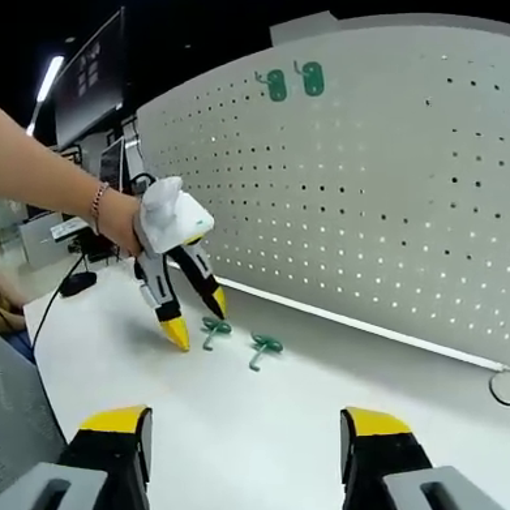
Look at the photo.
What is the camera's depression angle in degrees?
20
